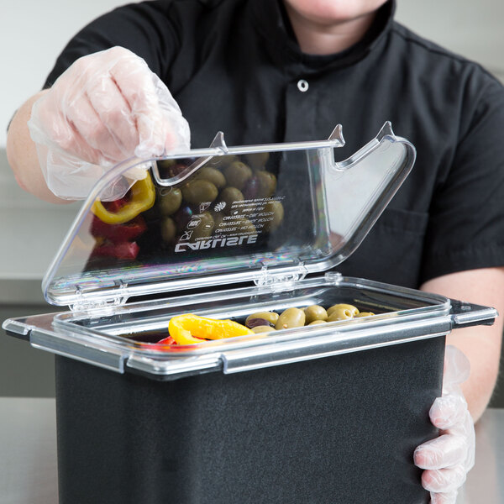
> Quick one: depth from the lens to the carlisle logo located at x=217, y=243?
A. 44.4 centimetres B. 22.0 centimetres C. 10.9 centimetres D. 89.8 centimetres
D. 89.8 centimetres
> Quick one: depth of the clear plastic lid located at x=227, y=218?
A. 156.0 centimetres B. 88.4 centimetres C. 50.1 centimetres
B. 88.4 centimetres
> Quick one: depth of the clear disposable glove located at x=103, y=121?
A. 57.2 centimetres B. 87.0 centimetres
B. 87.0 centimetres
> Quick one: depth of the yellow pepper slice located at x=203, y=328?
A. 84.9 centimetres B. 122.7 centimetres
A. 84.9 centimetres
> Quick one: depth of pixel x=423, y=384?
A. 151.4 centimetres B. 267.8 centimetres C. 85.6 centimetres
C. 85.6 centimetres
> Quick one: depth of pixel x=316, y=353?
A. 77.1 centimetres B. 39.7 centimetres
A. 77.1 centimetres
